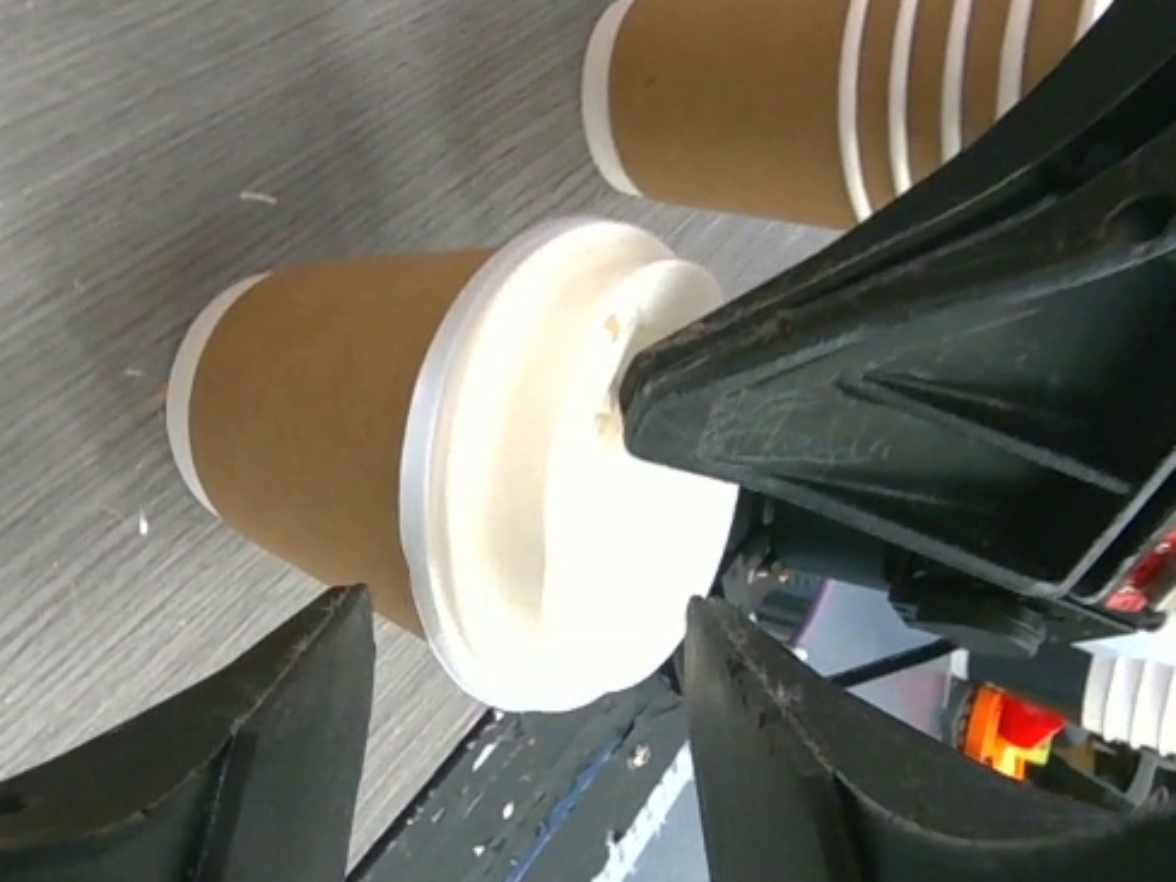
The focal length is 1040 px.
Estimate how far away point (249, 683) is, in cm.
10.2
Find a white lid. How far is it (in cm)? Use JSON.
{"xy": [560, 536], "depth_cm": 16.8}
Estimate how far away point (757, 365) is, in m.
0.159
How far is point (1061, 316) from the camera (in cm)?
15.5
